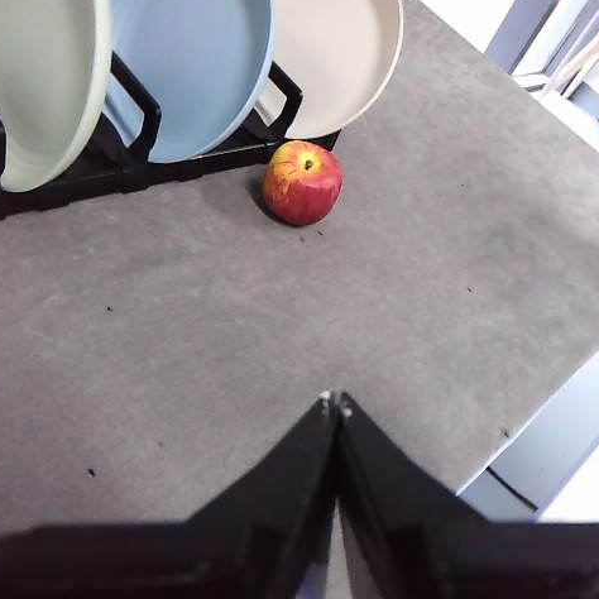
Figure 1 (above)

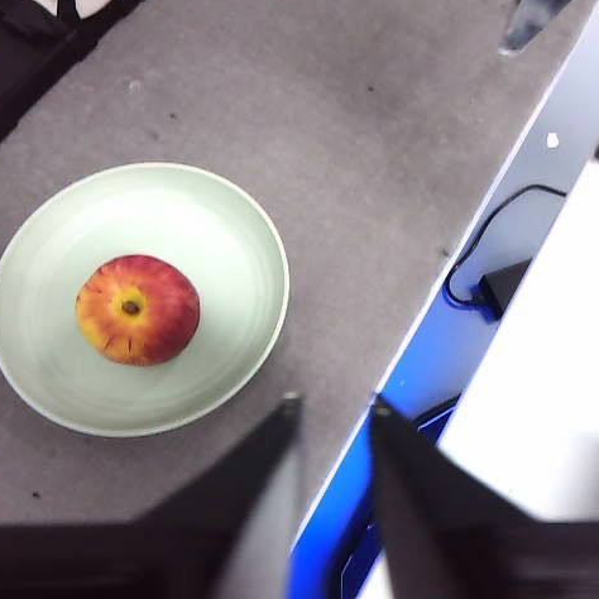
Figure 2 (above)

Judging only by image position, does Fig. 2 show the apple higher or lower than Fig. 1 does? lower
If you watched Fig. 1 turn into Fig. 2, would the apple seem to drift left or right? left
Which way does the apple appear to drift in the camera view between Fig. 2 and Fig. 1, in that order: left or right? right
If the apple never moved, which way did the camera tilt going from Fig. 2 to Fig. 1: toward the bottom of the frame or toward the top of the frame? toward the bottom of the frame
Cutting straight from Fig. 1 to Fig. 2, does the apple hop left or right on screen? left
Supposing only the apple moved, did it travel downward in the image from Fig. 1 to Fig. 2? yes
